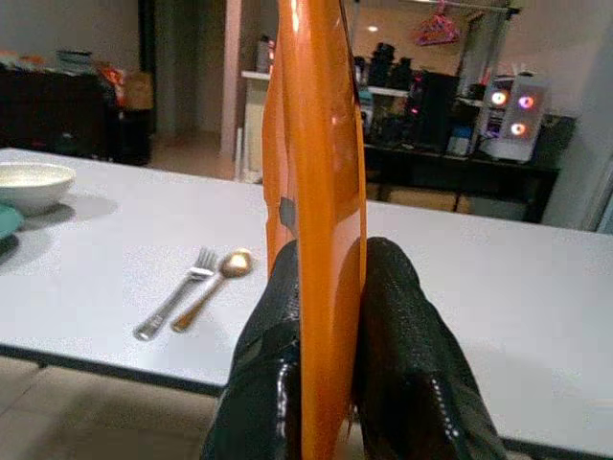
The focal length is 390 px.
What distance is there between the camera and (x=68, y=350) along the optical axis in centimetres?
34.6

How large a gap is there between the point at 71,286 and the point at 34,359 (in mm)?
109

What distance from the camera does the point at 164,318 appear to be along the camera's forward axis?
403 millimetres

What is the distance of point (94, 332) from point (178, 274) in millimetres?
129

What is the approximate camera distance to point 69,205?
26.10 inches

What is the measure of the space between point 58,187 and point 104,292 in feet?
0.950

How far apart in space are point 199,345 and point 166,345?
0.031 metres

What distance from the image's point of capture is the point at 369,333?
0.067 meters

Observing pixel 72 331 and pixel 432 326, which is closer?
pixel 432 326

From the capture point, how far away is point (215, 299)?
0.446 m

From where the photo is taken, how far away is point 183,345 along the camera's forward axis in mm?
370

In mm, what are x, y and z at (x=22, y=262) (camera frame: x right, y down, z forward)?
(-342, 44, 473)

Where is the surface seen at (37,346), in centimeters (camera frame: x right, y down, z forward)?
(-23.6, 10.6, 34.5)

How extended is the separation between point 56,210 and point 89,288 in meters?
0.277

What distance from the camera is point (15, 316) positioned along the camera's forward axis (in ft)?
1.243

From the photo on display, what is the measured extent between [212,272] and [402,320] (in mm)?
457

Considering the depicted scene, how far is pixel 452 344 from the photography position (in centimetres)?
6.5

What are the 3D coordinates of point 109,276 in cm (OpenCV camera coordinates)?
(-23.4, 6.1, 46.7)

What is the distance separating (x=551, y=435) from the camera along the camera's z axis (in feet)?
1.061
